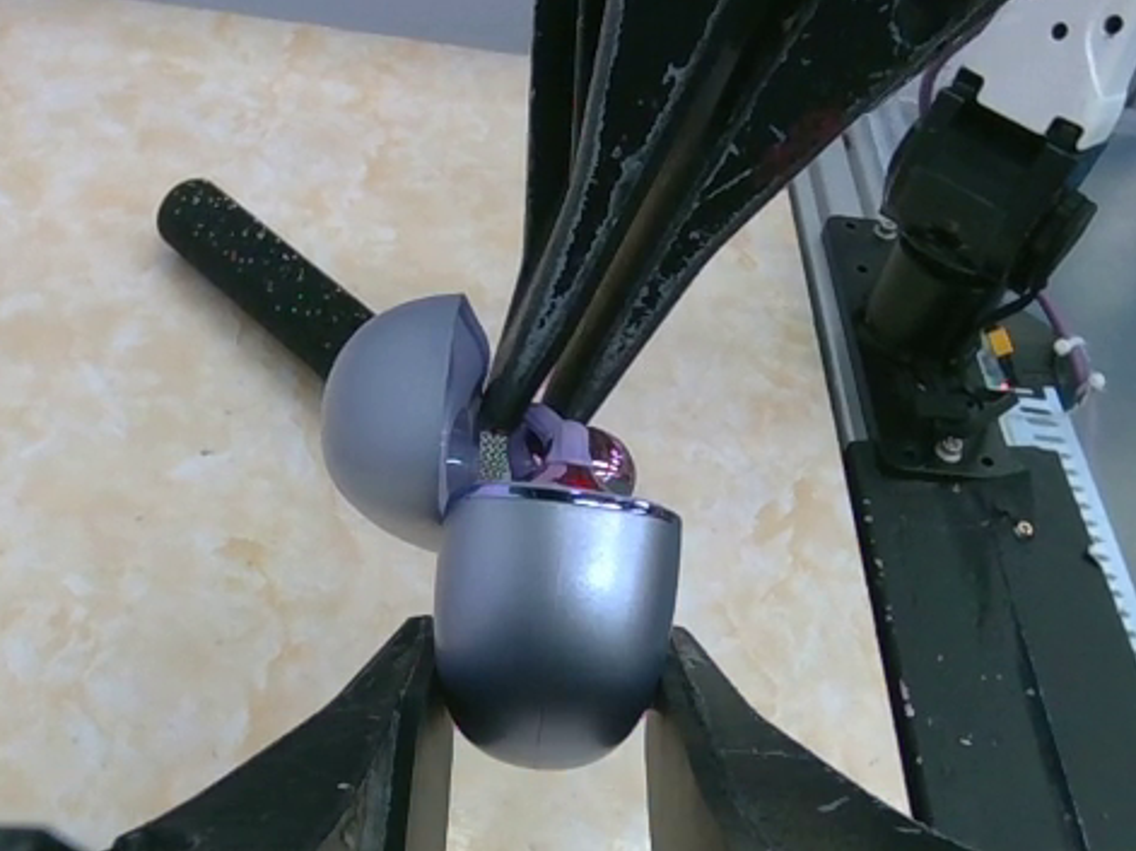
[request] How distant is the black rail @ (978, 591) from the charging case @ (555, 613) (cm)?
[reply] Approx. 42.4 cm.
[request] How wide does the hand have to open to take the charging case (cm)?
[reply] Approx. 2.5 cm.
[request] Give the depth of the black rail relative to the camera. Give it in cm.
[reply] Approx. 47.9 cm.
